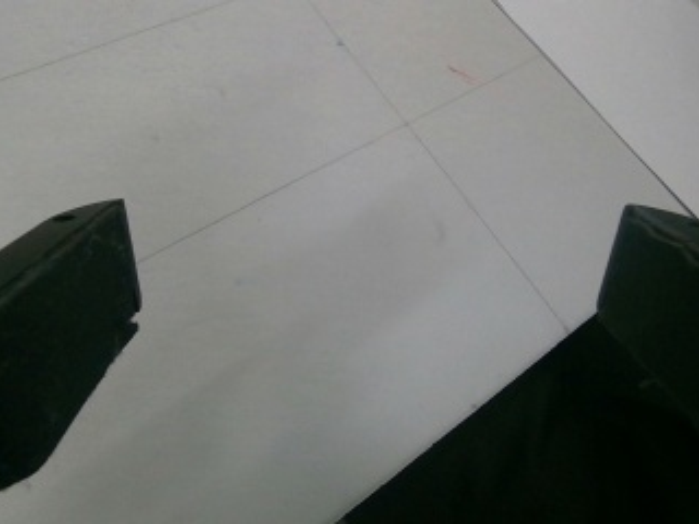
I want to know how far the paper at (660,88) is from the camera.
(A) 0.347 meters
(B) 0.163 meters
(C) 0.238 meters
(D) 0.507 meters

C

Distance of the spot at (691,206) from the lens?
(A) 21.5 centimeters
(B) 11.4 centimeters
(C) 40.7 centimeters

A

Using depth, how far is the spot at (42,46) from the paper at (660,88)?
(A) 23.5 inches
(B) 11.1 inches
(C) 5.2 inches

B

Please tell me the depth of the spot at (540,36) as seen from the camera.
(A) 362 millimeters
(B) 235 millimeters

B

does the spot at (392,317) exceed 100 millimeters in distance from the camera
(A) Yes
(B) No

A

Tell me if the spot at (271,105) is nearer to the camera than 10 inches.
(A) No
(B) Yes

B

